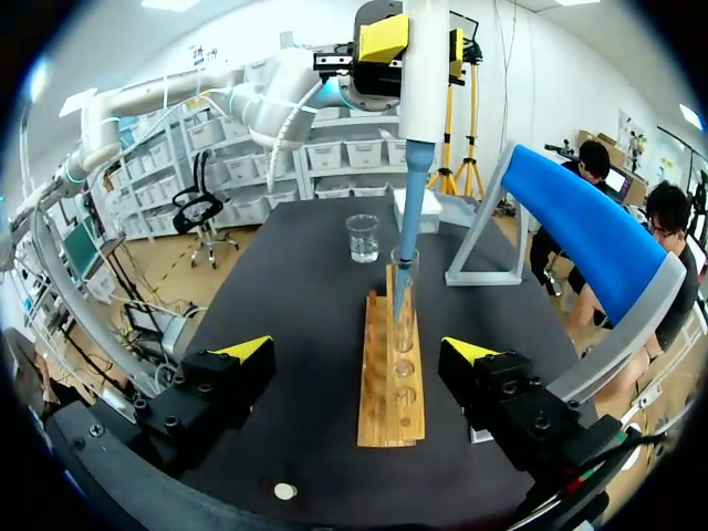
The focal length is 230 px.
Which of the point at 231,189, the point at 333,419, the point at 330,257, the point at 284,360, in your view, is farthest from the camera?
the point at 231,189

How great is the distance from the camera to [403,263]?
0.535ft

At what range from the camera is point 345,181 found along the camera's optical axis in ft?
6.899

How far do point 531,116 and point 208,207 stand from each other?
3.372 metres

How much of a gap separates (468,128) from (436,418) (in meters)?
2.433

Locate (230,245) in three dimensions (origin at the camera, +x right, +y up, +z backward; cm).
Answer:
(-124.5, 12.6, -203.7)

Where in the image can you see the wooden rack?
(393,382)

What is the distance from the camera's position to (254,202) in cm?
197.8

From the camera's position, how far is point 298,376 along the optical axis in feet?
0.965

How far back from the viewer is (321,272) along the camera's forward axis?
474 mm

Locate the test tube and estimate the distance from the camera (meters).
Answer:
[401, 300], 0.187 meters

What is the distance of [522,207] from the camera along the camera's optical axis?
0.303 metres

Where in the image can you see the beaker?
[362,237]

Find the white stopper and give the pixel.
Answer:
(285, 489)

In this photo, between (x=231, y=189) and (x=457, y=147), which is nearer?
(x=457, y=147)

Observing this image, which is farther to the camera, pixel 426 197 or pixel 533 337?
pixel 426 197

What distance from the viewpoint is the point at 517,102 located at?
1.634m

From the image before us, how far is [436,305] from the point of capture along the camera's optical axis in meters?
0.380

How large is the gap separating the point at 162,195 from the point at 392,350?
304.8 cm

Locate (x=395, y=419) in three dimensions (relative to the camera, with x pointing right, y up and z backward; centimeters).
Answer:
(3.3, -14.5, -17.0)

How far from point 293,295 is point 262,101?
350mm

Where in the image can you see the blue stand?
(575,232)

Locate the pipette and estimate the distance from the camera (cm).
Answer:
(426,77), 8.7 cm
